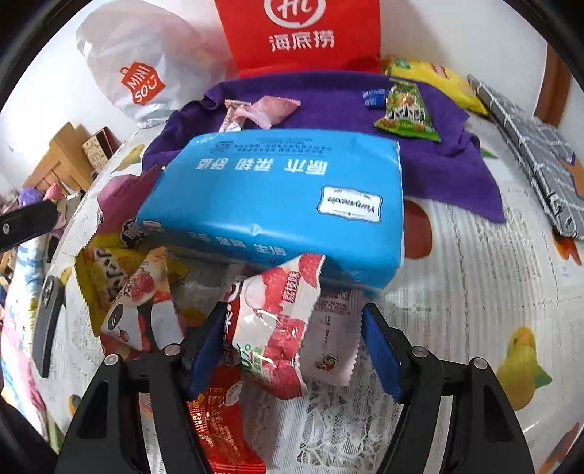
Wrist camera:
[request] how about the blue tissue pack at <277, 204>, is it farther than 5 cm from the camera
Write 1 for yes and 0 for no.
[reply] 1
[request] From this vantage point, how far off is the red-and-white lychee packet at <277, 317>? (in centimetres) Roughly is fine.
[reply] 8
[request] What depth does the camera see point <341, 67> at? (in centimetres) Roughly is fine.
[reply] 24
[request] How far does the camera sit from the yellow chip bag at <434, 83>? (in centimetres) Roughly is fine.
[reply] 22
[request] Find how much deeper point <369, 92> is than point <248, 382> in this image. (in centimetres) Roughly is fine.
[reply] 12
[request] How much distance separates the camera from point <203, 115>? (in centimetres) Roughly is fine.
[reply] 25
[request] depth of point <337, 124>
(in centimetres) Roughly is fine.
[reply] 22
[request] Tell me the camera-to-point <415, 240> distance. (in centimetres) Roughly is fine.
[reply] 14
